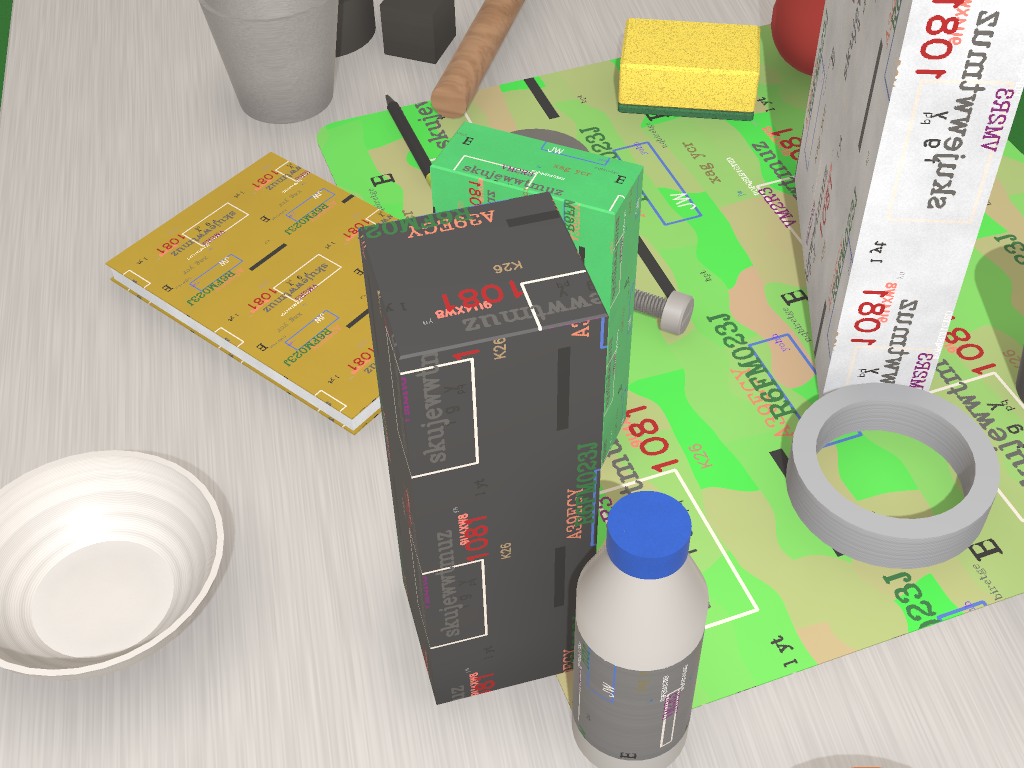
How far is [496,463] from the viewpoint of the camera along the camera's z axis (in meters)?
0.480

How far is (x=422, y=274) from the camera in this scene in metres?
0.456

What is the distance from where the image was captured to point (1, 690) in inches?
23.54

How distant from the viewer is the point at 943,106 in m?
0.565

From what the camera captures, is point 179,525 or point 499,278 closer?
point 499,278

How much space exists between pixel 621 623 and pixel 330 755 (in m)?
0.162

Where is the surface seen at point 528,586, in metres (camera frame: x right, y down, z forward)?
(0.007, 0.082, 0.542)

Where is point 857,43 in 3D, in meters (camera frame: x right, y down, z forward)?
(0.166, -0.164, 0.645)

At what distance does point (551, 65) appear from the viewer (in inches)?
36.54

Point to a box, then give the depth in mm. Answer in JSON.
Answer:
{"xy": [489, 432], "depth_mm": 467}

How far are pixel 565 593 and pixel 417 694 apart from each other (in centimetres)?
9.1

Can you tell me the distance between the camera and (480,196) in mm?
583

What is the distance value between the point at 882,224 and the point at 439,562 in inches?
10.35

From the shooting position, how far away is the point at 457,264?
0.459 m

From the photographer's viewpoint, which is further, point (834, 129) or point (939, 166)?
point (834, 129)

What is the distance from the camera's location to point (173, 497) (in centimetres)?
64.2

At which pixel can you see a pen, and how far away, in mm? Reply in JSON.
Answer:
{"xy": [409, 137], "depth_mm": 860}

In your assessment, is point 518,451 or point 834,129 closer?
point 518,451

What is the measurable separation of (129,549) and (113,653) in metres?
0.058
